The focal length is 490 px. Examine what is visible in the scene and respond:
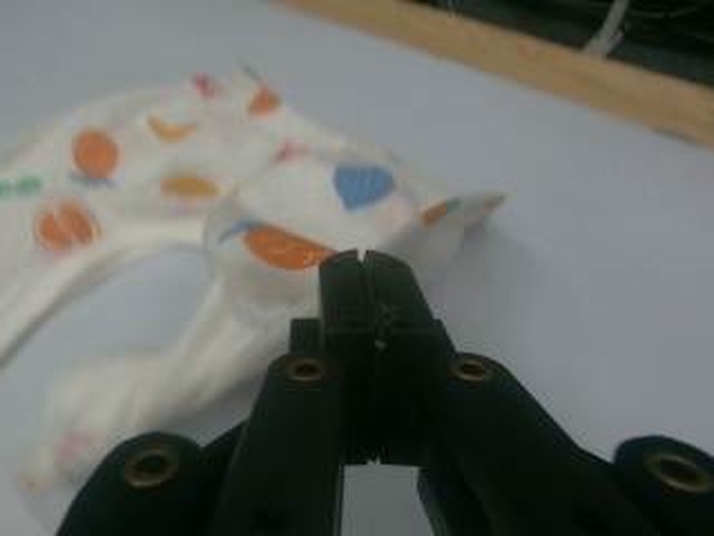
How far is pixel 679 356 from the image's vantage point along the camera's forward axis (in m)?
0.21

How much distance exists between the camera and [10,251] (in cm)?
20.2

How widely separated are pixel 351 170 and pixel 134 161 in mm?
126

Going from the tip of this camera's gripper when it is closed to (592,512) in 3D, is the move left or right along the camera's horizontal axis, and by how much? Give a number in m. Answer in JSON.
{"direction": "right", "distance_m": 0.025}

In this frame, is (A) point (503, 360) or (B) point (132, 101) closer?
(A) point (503, 360)

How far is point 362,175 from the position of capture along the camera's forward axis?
0.724 feet

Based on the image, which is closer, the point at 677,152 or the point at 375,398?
the point at 375,398

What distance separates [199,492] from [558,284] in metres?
0.20

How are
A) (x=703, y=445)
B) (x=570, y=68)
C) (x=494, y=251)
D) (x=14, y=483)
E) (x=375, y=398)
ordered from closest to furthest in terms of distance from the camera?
(x=375, y=398) → (x=14, y=483) → (x=703, y=445) → (x=494, y=251) → (x=570, y=68)

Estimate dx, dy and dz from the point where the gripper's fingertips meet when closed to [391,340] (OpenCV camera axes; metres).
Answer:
(0.007, 0.005, -0.036)

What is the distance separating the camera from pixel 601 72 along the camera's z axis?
0.37m

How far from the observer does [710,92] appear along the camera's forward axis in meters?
0.36

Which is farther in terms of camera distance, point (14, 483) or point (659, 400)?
point (659, 400)

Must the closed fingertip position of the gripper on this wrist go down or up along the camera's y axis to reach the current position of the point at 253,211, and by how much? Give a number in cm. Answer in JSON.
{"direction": "up", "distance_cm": 3.2}

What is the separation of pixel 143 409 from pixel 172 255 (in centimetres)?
8.0

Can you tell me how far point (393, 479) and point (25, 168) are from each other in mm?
248

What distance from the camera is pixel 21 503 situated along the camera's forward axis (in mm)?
157

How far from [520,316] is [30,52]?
36.7 centimetres

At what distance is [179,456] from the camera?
0.181 ft

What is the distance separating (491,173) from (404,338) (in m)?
0.21

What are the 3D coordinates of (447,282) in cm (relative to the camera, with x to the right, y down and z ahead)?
(4.0, 0.7, 22.3)

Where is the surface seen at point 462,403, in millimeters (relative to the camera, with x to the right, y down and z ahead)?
(14, 18, 65)

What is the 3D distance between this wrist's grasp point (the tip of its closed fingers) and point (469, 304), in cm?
11.5

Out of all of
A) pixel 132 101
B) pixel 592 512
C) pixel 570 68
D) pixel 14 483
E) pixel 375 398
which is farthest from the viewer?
pixel 570 68

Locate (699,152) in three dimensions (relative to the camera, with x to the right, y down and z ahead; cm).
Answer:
(18.8, -6.3, 28.4)

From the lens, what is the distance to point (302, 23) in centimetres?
35.5

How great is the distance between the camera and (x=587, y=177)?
0.27 m
